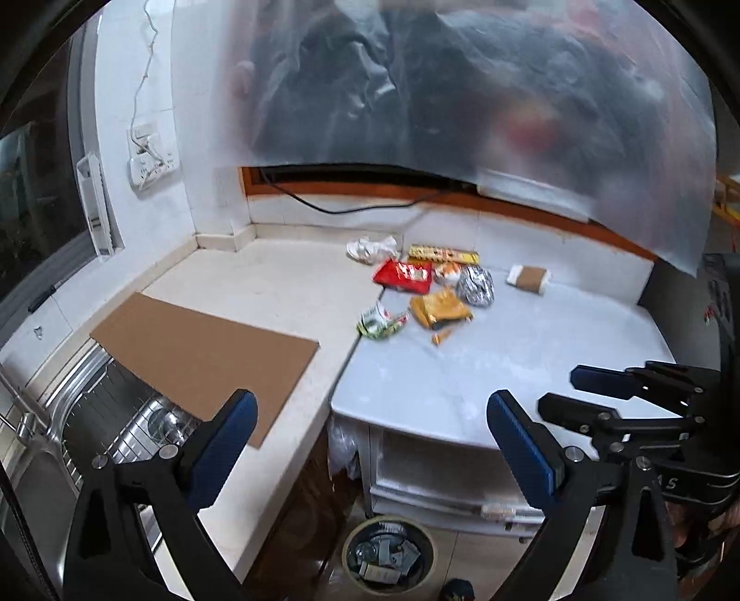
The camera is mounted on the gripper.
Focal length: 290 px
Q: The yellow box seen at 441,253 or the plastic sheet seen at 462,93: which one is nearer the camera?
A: The plastic sheet sits closer.
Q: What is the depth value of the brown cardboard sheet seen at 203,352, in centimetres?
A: It's about 36.5cm away.
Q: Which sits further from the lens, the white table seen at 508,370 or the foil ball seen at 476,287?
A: The foil ball is more distant.
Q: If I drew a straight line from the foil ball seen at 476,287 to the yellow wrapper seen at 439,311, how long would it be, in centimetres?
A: Looks like 9.3cm.
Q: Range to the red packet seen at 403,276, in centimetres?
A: The depth is 50.5cm.
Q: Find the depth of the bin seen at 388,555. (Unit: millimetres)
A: About 600mm.
